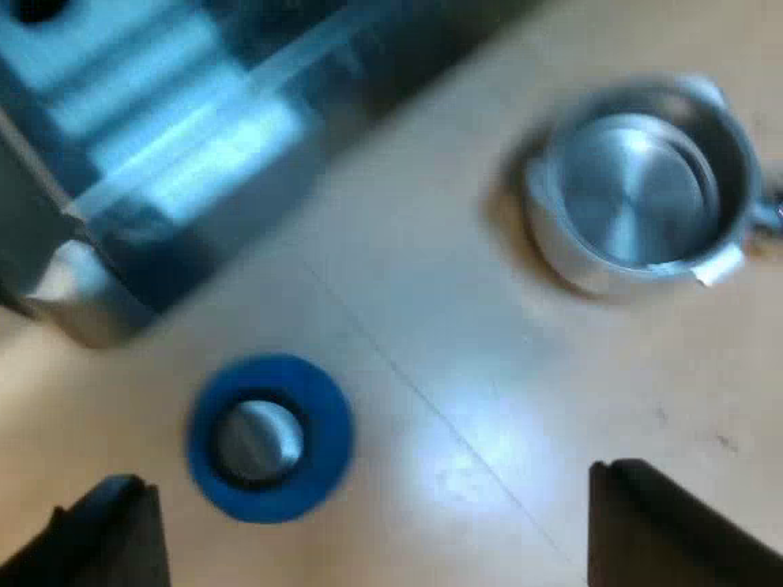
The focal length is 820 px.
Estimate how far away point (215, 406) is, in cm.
25.5
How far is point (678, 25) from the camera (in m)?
0.287
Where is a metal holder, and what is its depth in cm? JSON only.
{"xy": [640, 184], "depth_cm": 25.2}
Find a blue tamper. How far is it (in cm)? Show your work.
Pixel: (268, 439)
Edge pixels: (270, 356), (270, 522)
Size in the image = 522 - 356 = 166 px
Real size ~ 5.1 cm
Depth = focal length * real size / size in the image = 820 * 5.1 / 166 = 25.2 cm
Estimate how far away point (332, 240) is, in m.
0.268
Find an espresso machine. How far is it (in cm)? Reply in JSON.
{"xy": [143, 150], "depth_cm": 21.1}
